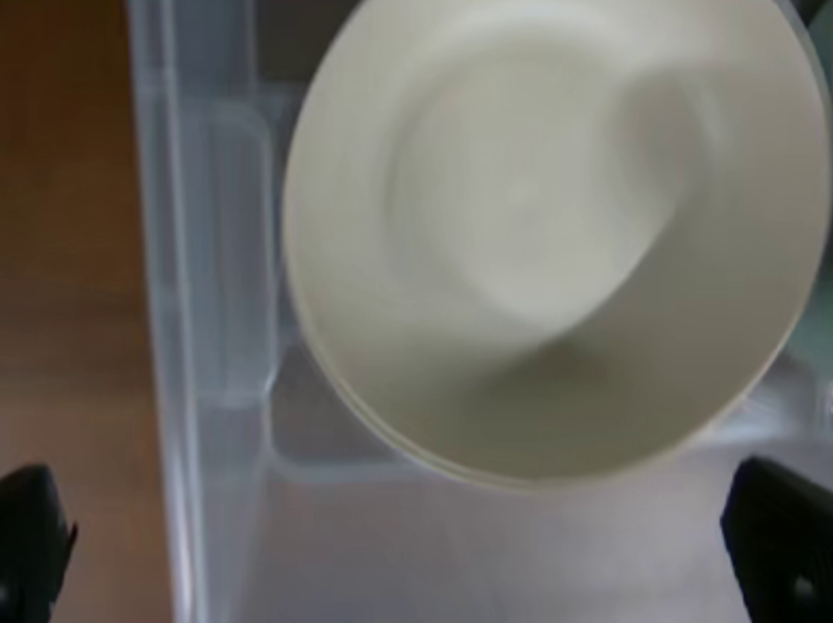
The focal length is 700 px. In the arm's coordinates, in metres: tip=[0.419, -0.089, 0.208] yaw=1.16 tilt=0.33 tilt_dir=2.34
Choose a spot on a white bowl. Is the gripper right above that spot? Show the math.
White bowl: at (560, 186)
Spot straight below the gripper: (344, 283)
Offset right in the image ≈ 0.090 m
Offset up in the image ≈ 0.033 m
Image right, in the arm's axes = (cos(yaw), sin(yaw)) = (cos(1.16), sin(1.16)) = (0.399, 0.917)
Image up, in the arm's axes = (-sin(yaw), cos(yaw)) = (-0.917, 0.399)
Move = offset right × image right + offset up × image up = 0.090 × (0.399, 0.917) + 0.033 × (-0.917, 0.399) = (0.006, 0.096) m
Goal = tip + move = (0.419, -0.089) + (0.006, 0.096) = (0.425, 0.007) m
Length of the move = √(0.006² + 0.096²) = 0.096 m
Lined up (within 0.02 m)? 0.096 ≥ 0.02, so no
